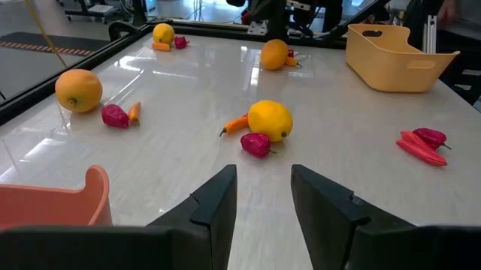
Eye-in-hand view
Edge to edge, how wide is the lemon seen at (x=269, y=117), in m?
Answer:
0.059 m wide.
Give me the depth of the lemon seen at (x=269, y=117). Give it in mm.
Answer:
Maybe 301 mm.
